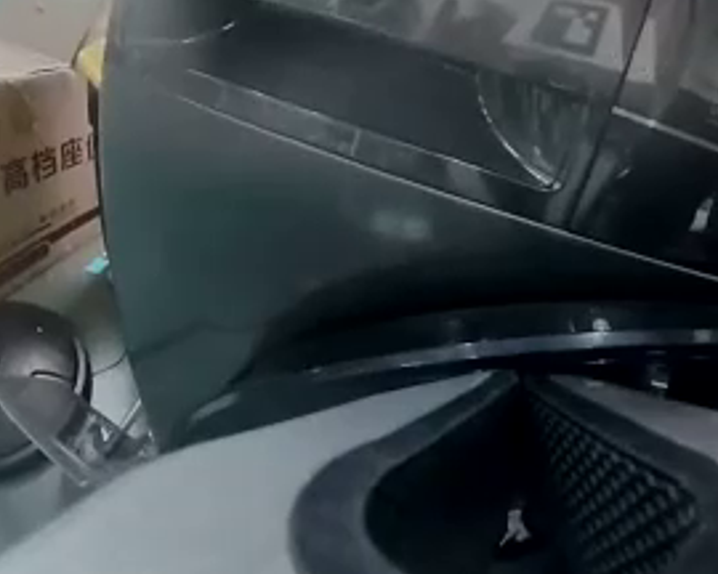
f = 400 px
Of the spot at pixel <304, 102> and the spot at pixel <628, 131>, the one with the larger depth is the spot at pixel <304, 102>.
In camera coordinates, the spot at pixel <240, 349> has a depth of 21 centimeters.
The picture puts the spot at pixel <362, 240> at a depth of 15 centimeters.
